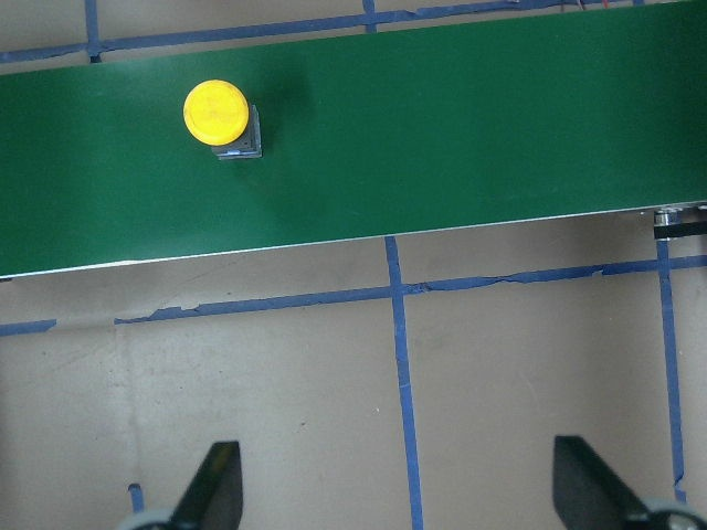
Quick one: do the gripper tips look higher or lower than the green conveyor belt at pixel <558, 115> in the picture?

Lower

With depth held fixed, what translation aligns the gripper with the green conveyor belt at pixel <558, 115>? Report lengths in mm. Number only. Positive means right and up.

[137, 143]

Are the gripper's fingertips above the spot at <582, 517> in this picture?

Yes

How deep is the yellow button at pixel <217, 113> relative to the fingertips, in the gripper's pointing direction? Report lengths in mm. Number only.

176

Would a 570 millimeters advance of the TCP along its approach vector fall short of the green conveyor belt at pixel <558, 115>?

No

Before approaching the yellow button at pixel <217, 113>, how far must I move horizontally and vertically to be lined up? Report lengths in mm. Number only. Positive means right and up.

[-99, 134]

